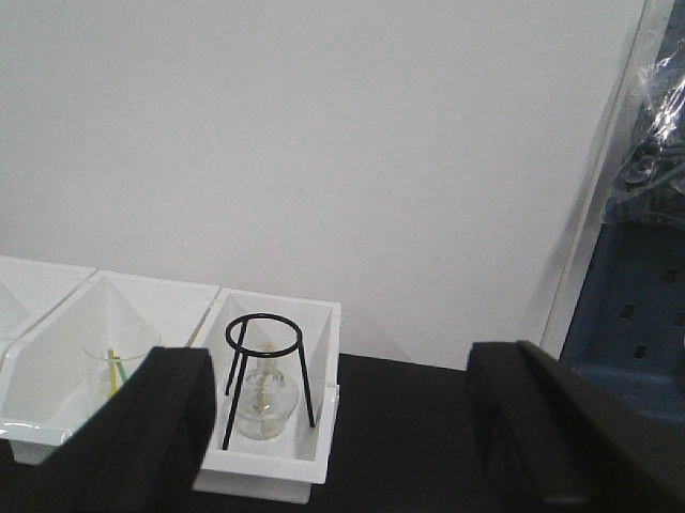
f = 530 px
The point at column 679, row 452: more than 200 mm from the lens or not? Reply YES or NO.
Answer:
NO
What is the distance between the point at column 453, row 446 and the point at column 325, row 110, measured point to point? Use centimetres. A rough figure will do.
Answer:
~43 cm
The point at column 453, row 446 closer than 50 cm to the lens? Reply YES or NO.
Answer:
NO
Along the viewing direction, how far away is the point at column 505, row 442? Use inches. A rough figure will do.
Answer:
~4 in
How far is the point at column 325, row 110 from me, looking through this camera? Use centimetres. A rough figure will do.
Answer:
~65 cm
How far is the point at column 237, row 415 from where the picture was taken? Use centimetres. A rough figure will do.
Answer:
~56 cm
